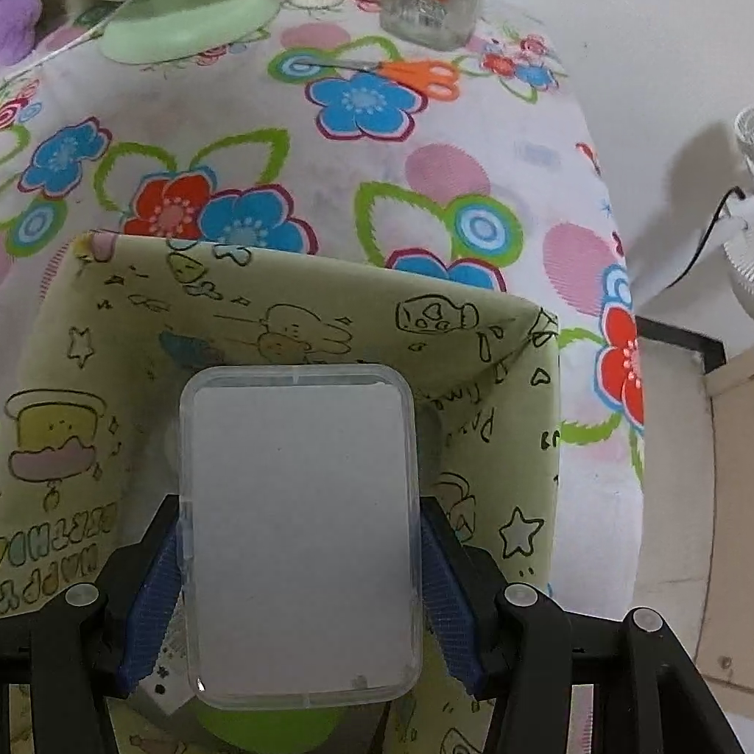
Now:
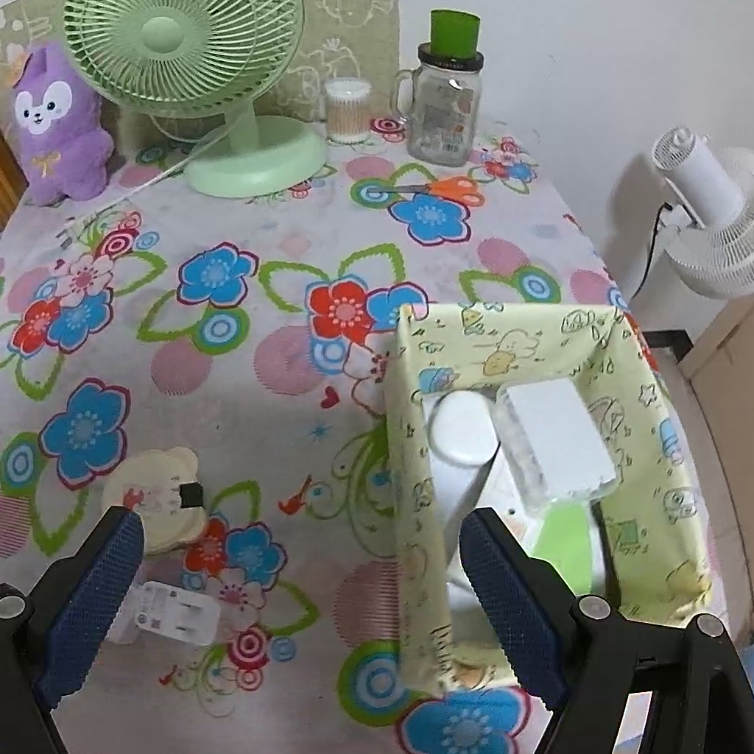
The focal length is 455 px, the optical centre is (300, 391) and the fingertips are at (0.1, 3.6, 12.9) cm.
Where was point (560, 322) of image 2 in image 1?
[391, 310]
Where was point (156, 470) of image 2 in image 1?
out of view
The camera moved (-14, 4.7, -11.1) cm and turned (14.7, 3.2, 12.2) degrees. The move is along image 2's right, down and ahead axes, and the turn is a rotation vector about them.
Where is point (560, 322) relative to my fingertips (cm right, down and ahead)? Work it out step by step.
Same point in image 1: (391, 310)
Lens distortion: too large to triangulate
Depth ≈ 23.9 cm
Right of the camera ≈ 15.7 cm
Down from the camera ≈ -4.2 cm
From the fingertips = (right, down, depth) − fingertips = (15.7, -4.2, 23.9) − (0.1, 3.6, 12.9) = (15.6, -7.8, 11.0) cm
Would closing now pinch that exact spot? no
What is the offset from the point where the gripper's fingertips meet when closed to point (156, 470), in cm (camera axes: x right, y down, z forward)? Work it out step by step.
Same point in image 1: out of view, so can't triangulate
Depth ≈ 30.2 cm
Right of the camera ≈ -10.0 cm
Down from the camera ≈ 5.5 cm
From the fingertips = (right, down, depth) − fingertips = (-10.0, 5.5, 30.2) − (0.1, 3.6, 12.9) = (-10.1, 1.9, 17.3) cm
Would closing now pinch that exact spot? no
